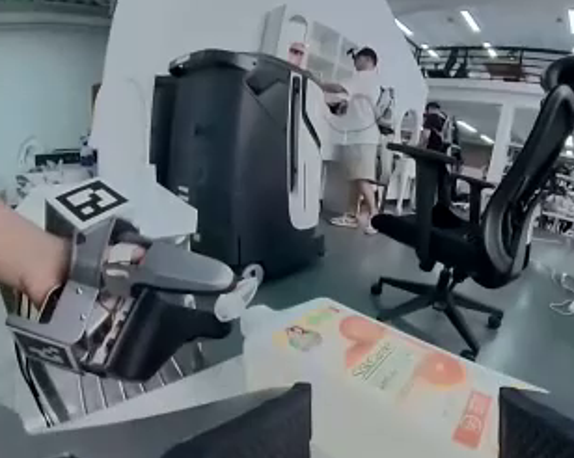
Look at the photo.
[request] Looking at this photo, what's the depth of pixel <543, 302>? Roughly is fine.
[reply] 1.2 meters
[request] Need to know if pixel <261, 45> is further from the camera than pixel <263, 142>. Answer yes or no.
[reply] yes
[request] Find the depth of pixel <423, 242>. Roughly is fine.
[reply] 0.9 meters
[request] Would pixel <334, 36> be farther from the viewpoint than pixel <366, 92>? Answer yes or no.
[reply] yes
